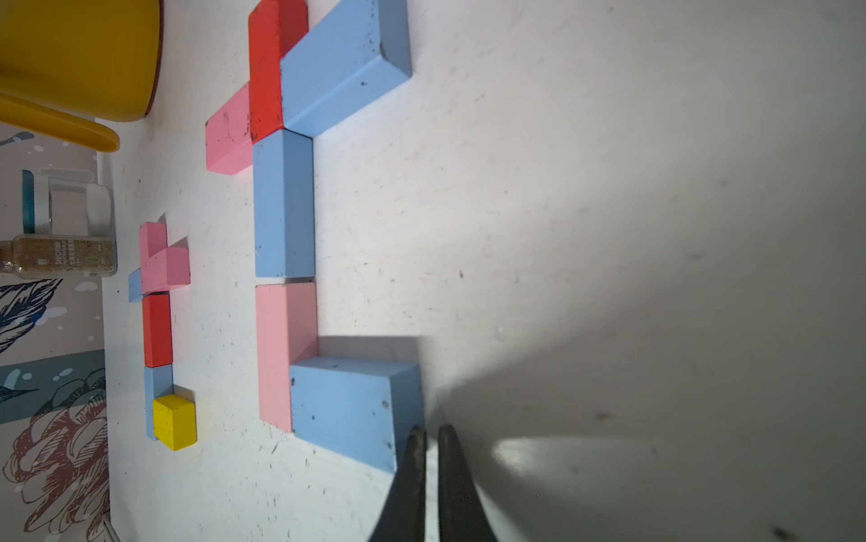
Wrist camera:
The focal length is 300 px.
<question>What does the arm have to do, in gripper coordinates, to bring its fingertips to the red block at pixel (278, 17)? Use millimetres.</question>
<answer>left 68 mm, up 120 mm, forward 101 mm</answer>
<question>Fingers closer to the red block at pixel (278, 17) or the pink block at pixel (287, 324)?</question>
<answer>the pink block</answer>
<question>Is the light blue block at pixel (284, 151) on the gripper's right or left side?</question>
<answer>left</answer>
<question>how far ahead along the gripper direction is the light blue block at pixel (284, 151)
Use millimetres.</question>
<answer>75 mm</answer>
